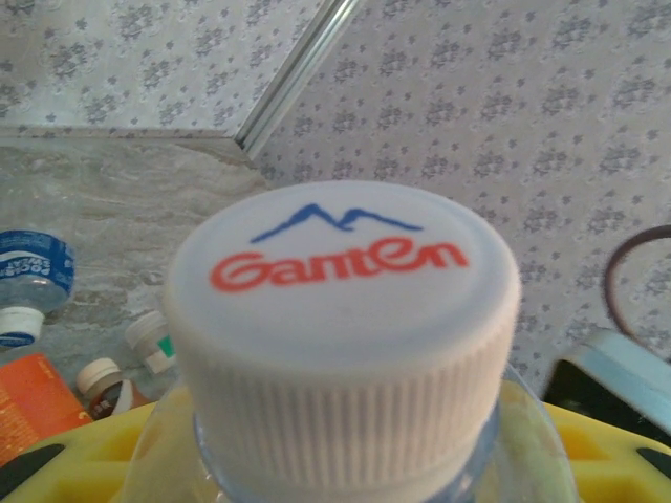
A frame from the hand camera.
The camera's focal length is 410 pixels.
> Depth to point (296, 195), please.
Measured from the camera, point (296, 195) is 7.1 centimetres away.
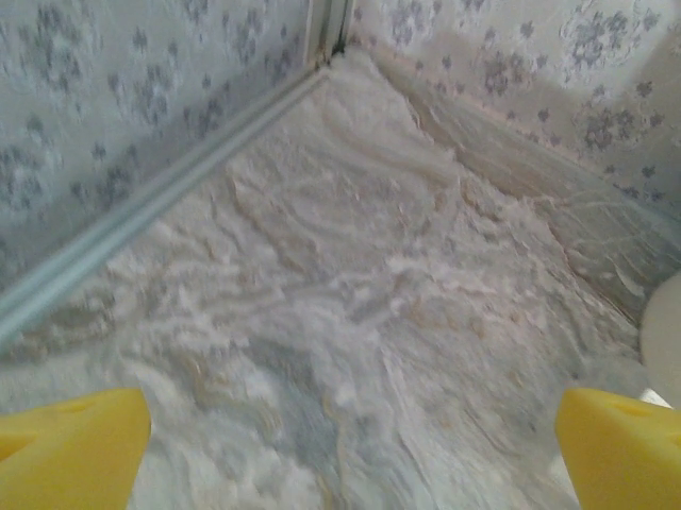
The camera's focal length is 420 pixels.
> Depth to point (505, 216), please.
Measured from the camera, point (505, 216) is 36.5 centimetres away.
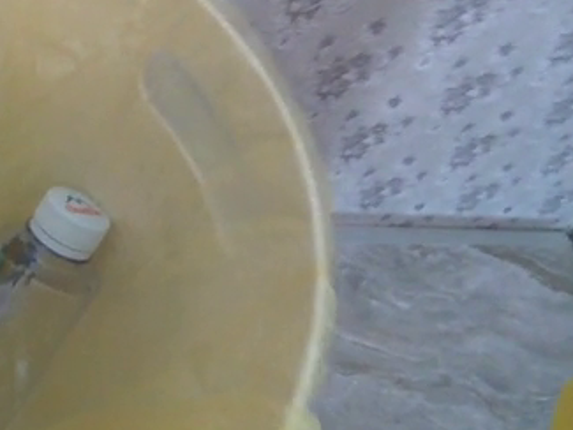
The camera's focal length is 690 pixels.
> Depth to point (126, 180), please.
Measured from the camera, point (126, 180) is 29.0 centimetres away.
